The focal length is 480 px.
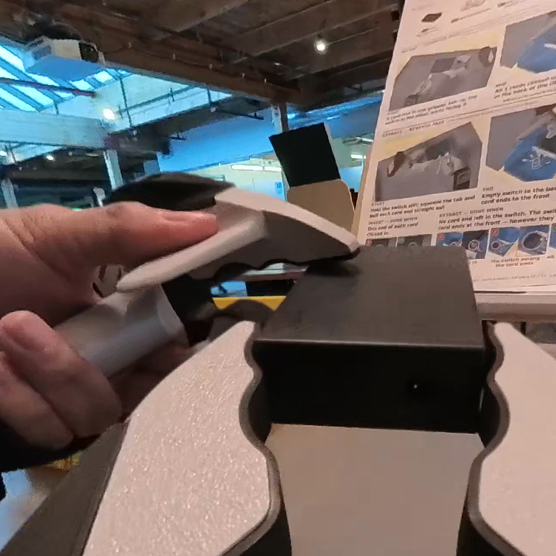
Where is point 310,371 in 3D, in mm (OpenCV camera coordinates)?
(9, 23, 114)

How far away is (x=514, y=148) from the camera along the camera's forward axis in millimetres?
463

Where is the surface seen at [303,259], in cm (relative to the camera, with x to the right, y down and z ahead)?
(1.0, -0.5, 16.5)

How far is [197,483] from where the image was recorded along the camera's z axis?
78mm

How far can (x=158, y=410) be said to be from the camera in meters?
0.097

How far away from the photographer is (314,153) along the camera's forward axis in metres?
2.128

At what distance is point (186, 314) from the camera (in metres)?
0.223

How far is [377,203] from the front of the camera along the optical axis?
0.557 metres

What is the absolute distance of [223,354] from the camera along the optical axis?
0.113m

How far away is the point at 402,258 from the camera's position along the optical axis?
0.163m

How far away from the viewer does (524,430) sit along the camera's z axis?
0.078 m
